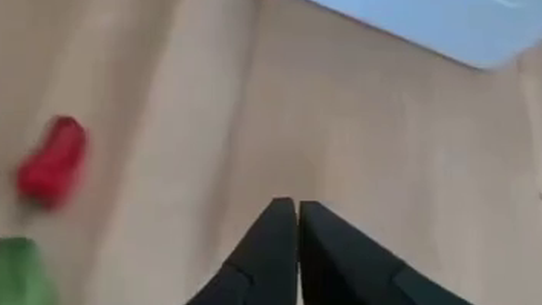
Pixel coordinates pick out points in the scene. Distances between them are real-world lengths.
What's the length of the vector from the spot at (204, 249) to the spot at (81, 81)? Round it.
Roughly 4 inches.
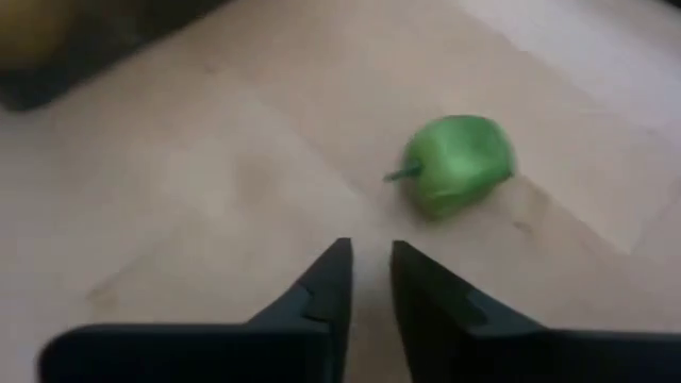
What's the length of the vector from the spot at (507, 23) to the spot at (55, 251)? Round it.
Roughly 8 inches.
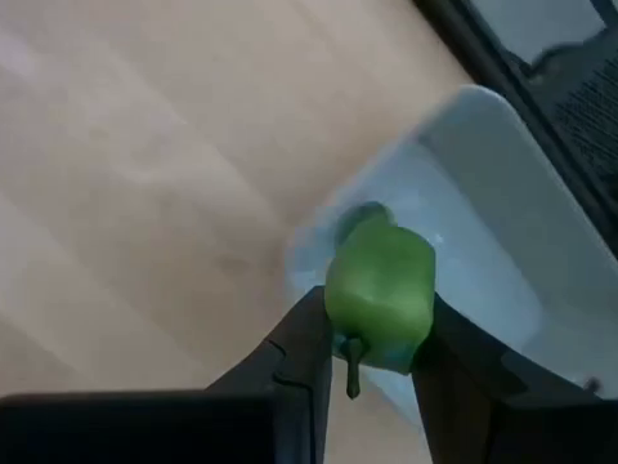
What's the length of the vector from the spot at (211, 134) to the spot at (603, 316)? Round it.
Roughly 11 inches.
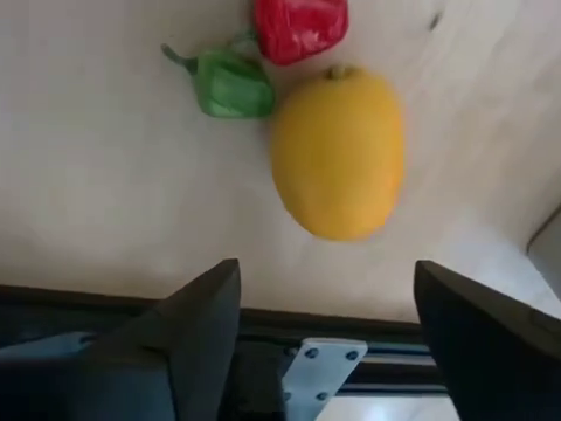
What's the length of the vector from the spot at (179, 399) to the spot at (9, 244)? Round it.
Roughly 7 inches.
